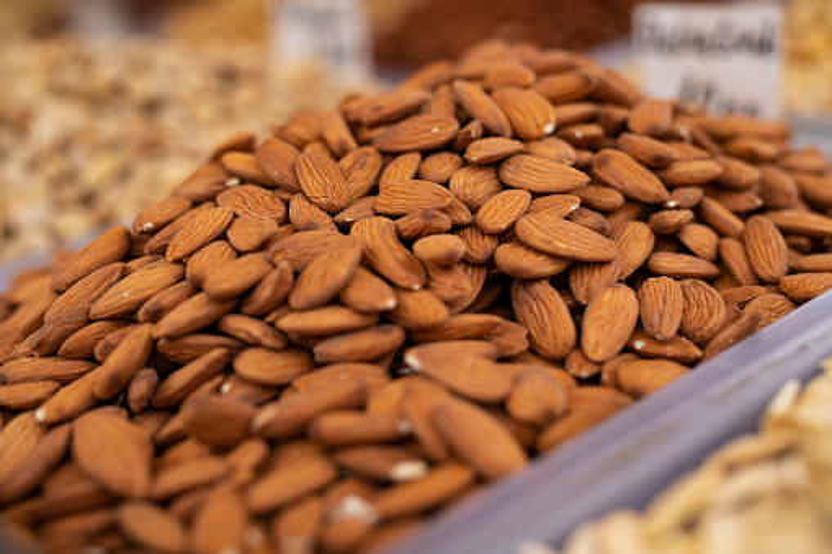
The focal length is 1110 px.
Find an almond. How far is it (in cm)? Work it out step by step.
Location: (564, 239)
Edges: (517, 224), (618, 254)
Span in pixels = sqrt((618 - 517)**2 + (254 - 224)**2) = 105 px
True span ~ 2.4 cm
Depth = focal length * true span / span in pixels = 1110 * 2.4 / 105 = 25.4 cm
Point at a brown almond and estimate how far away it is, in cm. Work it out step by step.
Location: (460, 370)
Edges: (409, 348), (509, 389)
Span in pixels = sqrt((509 - 409)**2 + (389 - 348)**2) = 108 px
True span ~ 2.2 cm
Depth = focal length * true span / span in pixels = 1110 * 2.2 / 108 = 22.6 cm
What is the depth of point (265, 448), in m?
0.217
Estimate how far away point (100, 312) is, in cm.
25.2
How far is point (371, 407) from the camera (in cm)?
22.0
